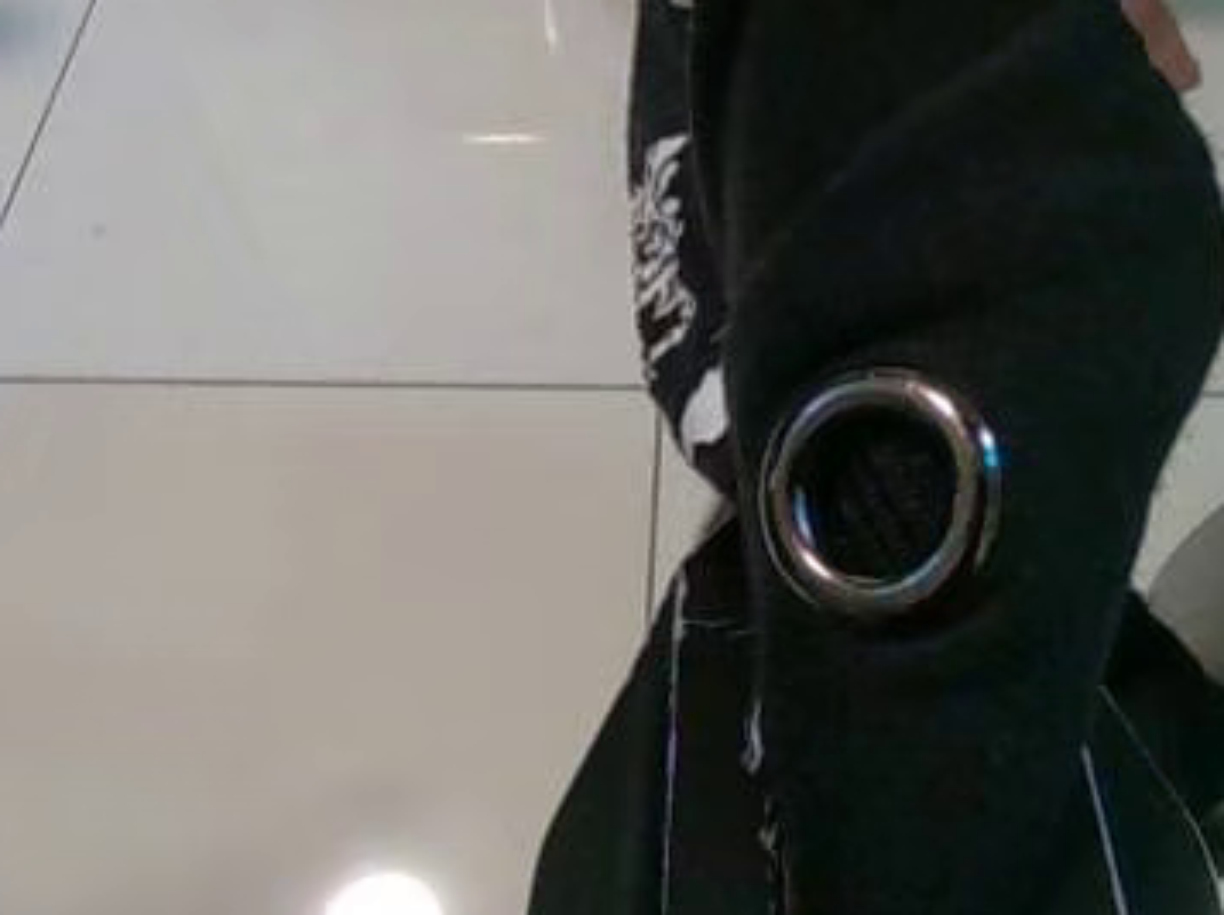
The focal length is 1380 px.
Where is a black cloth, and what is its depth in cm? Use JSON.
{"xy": [920, 159], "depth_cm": 7.1}
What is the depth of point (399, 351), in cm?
98.0
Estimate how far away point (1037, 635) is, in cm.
6.5
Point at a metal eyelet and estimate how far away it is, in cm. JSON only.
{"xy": [882, 388], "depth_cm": 6.6}
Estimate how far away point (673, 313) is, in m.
0.125
